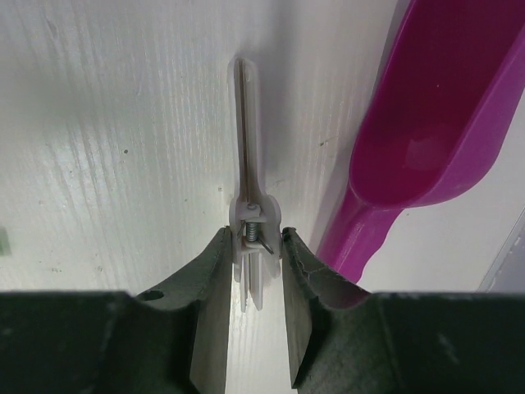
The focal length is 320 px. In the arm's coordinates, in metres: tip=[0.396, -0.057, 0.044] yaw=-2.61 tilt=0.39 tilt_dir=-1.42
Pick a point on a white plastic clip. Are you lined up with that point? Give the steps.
White plastic clip: pixel (254, 209)
Spot straight below the gripper: (258, 233)
Gap right in the image ~ -0.001 m
Gap up in the image ~ 0.011 m
Image right, in the arm's axes = (cos(yaw), sin(yaw)) = (cos(-2.61), sin(-2.61)) = (-0.862, -0.507)
Image up, in the arm's axes = (-sin(yaw), cos(yaw)) = (0.507, -0.862)
Move = gap right * image right + gap up * image up = -0.001 * (-0.862, -0.507) + 0.011 * (0.507, -0.862) = (0.006, -0.009) m
Goal = tip + move = (0.396, -0.057) + (0.006, -0.009) = (0.402, -0.066) m
Distance to move = sqrt(0.006**2 + (-0.009)**2) = 0.011 m
Lined up (within 0.02 m)? 0.011 < 0.02, so yes
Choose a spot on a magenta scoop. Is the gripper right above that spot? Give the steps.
Magenta scoop: pixel (432, 131)
Spot straight below the gripper: (258, 233)
Gap right in the image ~ 0.068 m
Gap up in the image ~ 0.049 m
Image right, in the arm's axes = (cos(yaw), sin(yaw)) = (cos(-2.61), sin(-2.61)) = (-0.862, -0.507)
Image up, in the arm's axes = (-sin(yaw), cos(yaw)) = (0.507, -0.862)
Move = gap right * image right + gap up * image up = 0.068 * (-0.862, -0.507) + 0.049 * (0.507, -0.862) = (-0.034, -0.077) m
Goal = tip + move = (0.396, -0.057) + (-0.034, -0.077) = (0.362, -0.134) m
Distance to move = sqrt((-0.034)**2 + (-0.077)**2) = 0.084 m
Lined up (within 0.02 m)? 0.084 >= 0.02, so no
